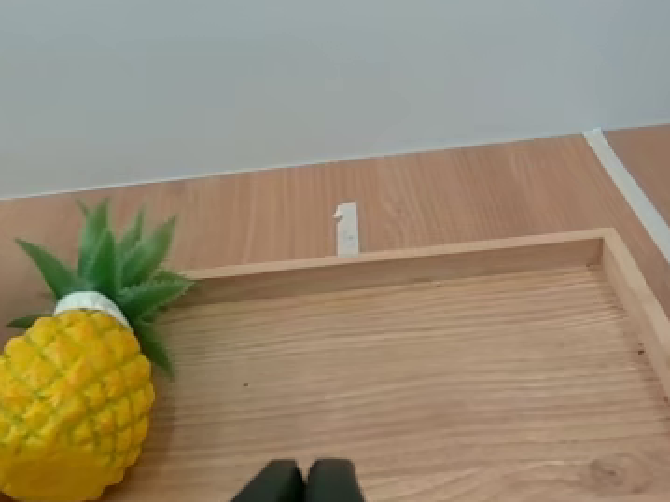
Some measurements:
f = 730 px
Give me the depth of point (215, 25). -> 43.7 cm.
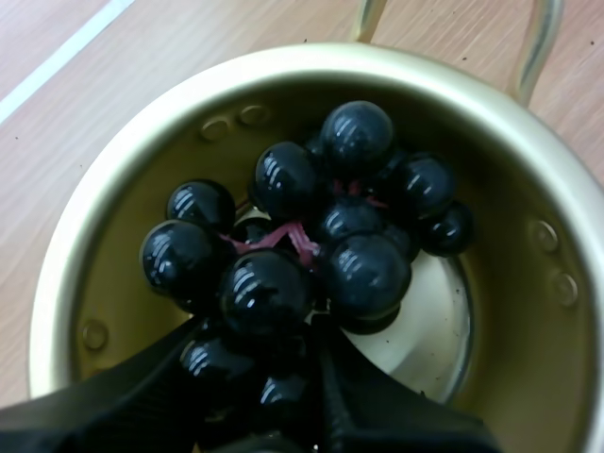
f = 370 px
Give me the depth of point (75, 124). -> 20.4 cm.
